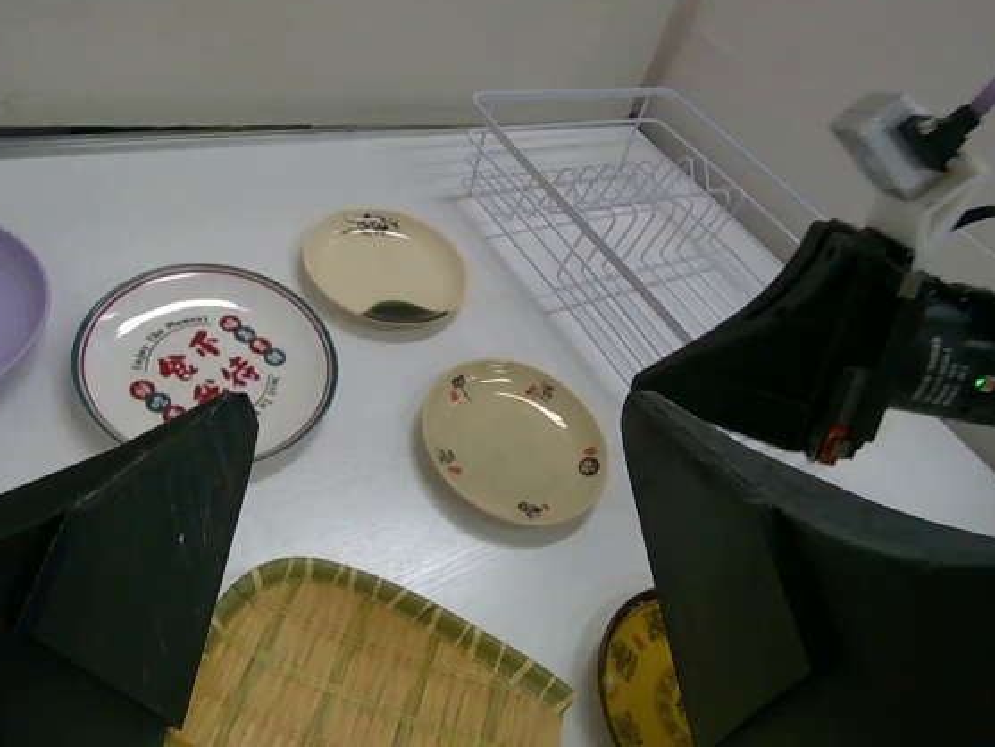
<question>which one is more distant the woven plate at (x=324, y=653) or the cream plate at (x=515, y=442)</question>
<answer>The more distant is the cream plate.</answer>
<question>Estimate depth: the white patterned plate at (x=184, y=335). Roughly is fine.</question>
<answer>21 in, roughly.</answer>
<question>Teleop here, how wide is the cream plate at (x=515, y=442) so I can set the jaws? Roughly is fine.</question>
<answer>I'd estimate 6 in.</answer>
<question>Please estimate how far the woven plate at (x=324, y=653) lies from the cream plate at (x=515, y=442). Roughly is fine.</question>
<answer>They're about 9 in apart.</answer>
